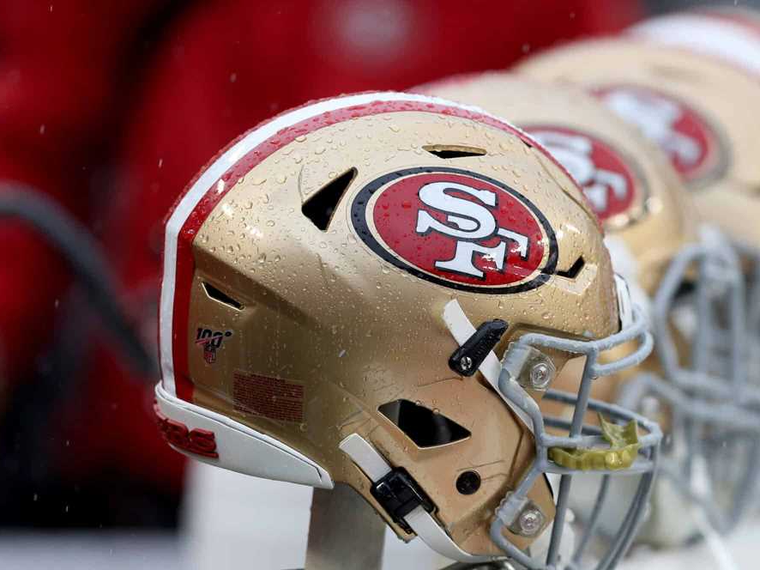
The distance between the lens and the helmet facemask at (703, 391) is 1.6 meters.
